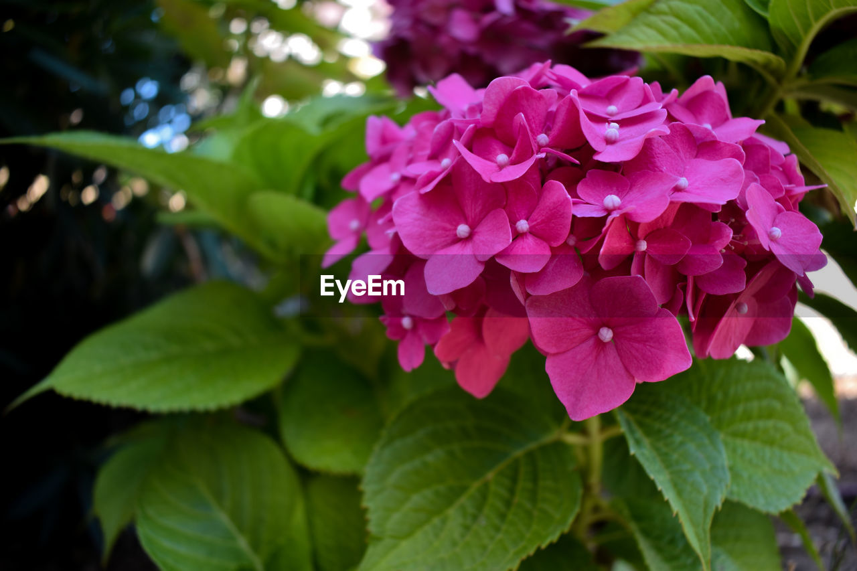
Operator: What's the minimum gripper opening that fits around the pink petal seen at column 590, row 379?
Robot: 0.9 inches.
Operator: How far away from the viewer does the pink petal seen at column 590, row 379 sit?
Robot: 6.7 inches.
